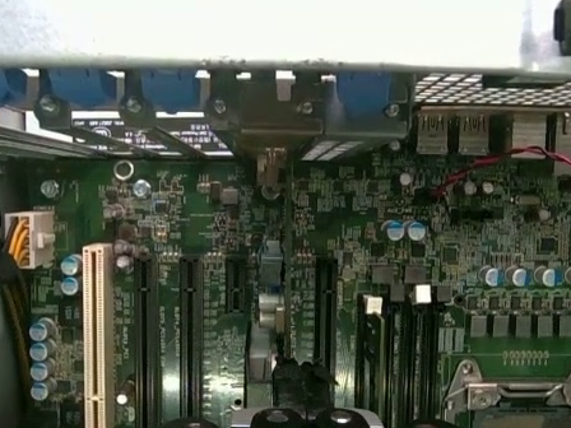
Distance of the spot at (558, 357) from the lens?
Approximately 237 millimeters

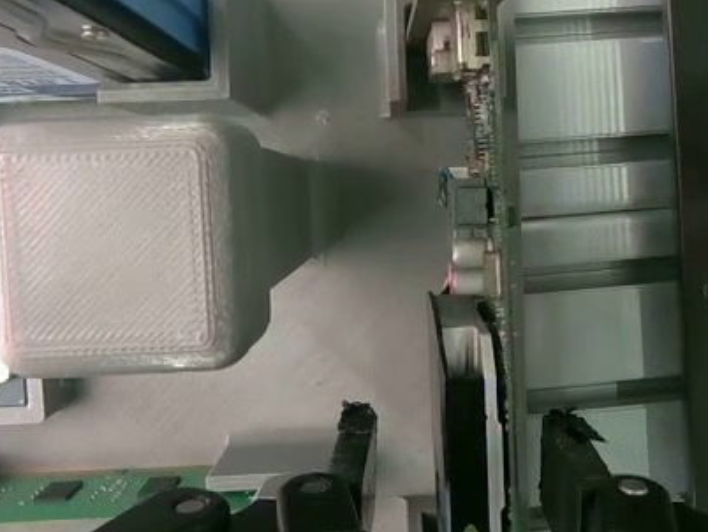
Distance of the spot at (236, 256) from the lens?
Approximately 80 millimeters

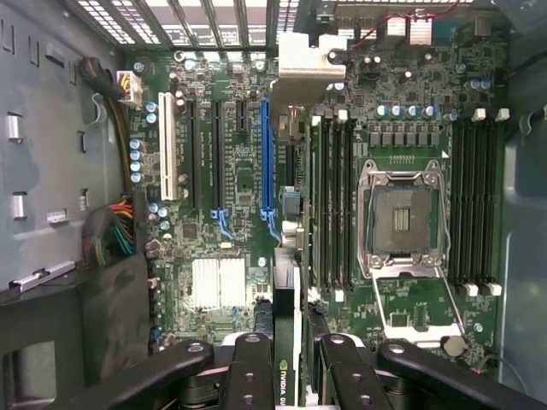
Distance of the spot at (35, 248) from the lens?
Approximately 176 millimeters

